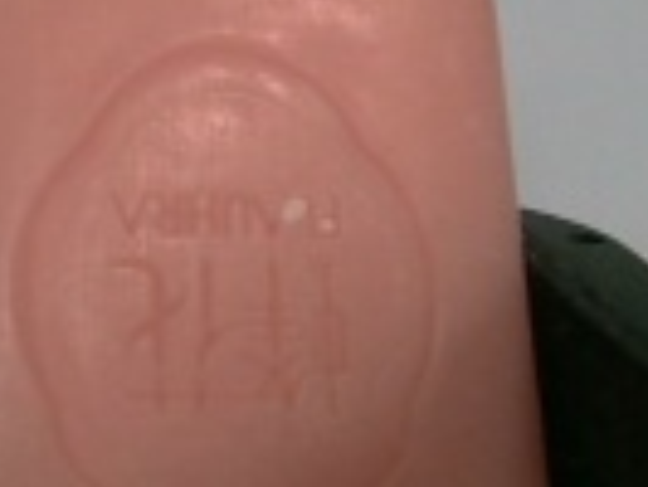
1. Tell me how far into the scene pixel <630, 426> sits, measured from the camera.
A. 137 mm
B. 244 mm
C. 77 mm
C
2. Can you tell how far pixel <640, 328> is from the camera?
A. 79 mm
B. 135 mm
A
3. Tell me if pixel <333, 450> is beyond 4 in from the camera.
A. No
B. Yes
A
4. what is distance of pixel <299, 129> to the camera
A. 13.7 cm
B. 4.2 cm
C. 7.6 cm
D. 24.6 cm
C
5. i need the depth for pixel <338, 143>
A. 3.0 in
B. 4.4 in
A
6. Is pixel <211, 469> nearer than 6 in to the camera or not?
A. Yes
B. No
A
